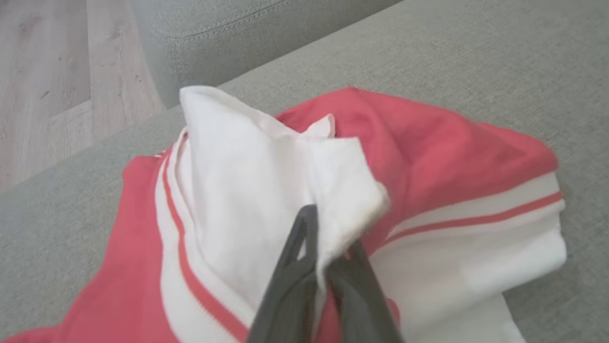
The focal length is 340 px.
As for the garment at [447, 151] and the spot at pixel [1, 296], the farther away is the spot at pixel [1, 296].
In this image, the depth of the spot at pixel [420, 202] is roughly 11.8cm.
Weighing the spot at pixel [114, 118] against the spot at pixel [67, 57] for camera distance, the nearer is the spot at pixel [114, 118].
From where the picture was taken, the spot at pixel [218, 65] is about 42.8cm away.
